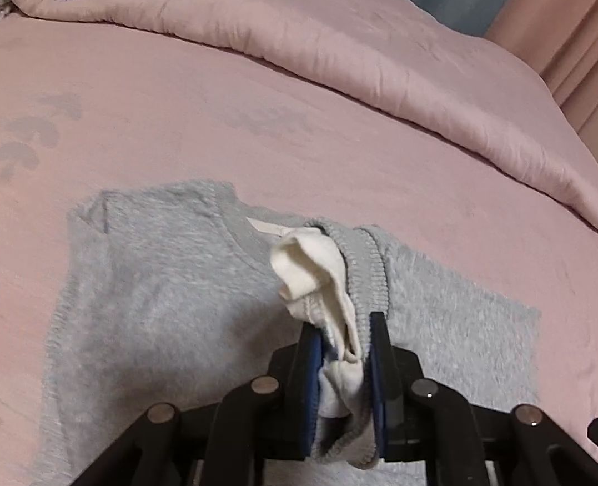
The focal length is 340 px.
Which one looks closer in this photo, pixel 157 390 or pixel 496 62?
pixel 157 390

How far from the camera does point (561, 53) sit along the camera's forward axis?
0.92 metres

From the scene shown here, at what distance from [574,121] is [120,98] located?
5.524 feet

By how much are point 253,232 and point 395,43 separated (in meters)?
0.55

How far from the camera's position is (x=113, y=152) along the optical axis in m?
0.28

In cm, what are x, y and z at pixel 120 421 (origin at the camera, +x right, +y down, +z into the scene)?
(-10.8, 10.2, 16.0)

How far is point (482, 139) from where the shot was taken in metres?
0.47

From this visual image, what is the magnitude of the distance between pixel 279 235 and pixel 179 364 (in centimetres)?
12.8

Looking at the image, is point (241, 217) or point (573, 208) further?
point (573, 208)

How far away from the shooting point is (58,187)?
23.9cm

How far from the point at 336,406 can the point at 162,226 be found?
19.8cm

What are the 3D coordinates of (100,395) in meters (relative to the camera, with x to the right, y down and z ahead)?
(-0.122, 0.089, 0.165)

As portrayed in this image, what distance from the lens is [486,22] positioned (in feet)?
3.06

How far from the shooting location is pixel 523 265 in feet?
1.24

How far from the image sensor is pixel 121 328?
0.19 metres

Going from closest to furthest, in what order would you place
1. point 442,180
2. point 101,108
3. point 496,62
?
point 101,108, point 442,180, point 496,62

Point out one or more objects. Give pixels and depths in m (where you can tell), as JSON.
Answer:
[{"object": "pink bed sheet", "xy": [180, 122], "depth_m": 0.333}, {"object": "grey knit sweater", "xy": [153, 316], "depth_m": 0.207}, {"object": "rolled-back pink duvet", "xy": [403, 56]}]

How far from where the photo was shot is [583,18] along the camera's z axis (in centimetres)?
76.2
